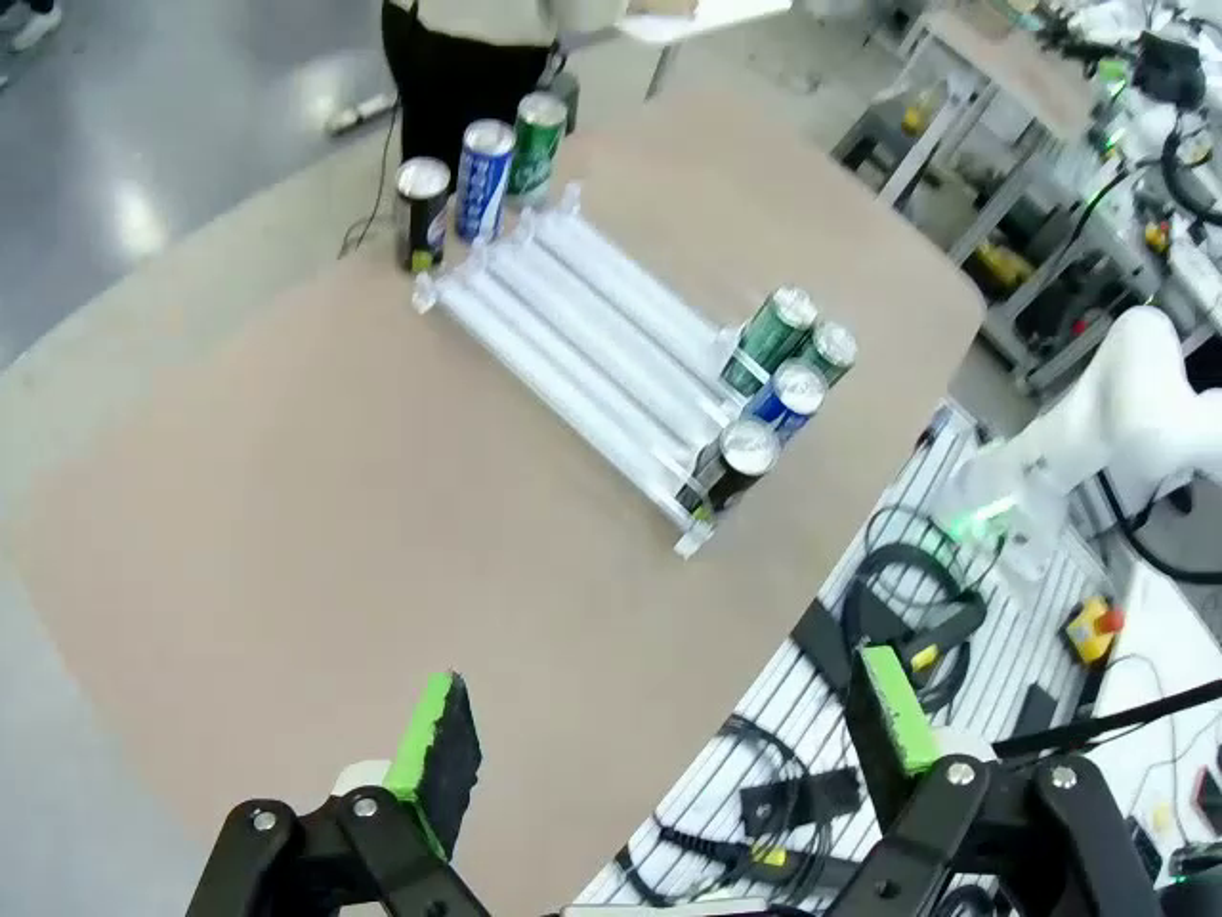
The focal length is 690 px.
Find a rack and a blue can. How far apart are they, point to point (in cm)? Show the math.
Rack: pixel (617, 354), depth ≈ 71.0 cm
Blue can: pixel (787, 402), depth ≈ 56.9 cm
Difference in the image plane ≈ 15.4 cm
Depth difference = 71.0 - 56.9 = 14.1 cm
Total distance = √(difference in the image plane² + depth difference²) = √(15.4² + 14.1²) = 20.9 cm
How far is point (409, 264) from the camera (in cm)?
68.4
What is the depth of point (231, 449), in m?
0.56
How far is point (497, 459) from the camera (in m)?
0.63
